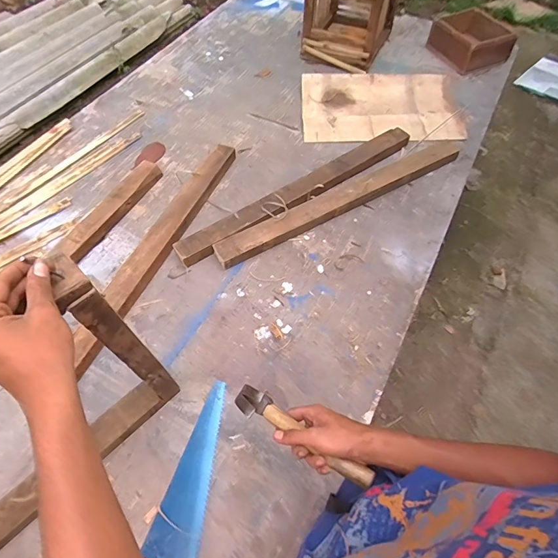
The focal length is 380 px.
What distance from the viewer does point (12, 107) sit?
2204 mm

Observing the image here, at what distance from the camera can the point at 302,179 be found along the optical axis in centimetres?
103.6

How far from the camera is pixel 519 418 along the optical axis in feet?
4.735

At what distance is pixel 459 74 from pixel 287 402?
4.304 feet

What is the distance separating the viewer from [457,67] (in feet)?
4.580

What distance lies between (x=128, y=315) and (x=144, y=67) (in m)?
0.991

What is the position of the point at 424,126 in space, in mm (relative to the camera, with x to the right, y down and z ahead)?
(442, -466, 1170)

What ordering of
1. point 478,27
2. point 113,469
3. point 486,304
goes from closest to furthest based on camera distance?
point 113,469 < point 478,27 < point 486,304

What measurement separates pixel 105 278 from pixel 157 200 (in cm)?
26.5

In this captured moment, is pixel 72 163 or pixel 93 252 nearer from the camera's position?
pixel 93 252

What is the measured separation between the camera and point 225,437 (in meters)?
0.733

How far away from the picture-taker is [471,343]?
5.253 ft

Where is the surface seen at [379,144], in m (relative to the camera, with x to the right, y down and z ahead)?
(0.289, -0.389, 1.102)

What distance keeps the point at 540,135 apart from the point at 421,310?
150.6cm

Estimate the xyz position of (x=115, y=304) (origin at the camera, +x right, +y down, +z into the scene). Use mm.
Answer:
(-368, 57, 854)

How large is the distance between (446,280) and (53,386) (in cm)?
172.2

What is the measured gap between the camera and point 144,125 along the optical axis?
1.194m

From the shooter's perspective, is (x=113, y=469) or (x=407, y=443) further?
(x=113, y=469)

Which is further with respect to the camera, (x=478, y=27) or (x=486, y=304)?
(x=486, y=304)

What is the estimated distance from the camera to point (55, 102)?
2.244 m

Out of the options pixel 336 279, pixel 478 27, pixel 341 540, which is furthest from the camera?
pixel 478 27

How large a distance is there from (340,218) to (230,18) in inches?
45.13

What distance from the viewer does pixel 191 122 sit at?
48.59 inches
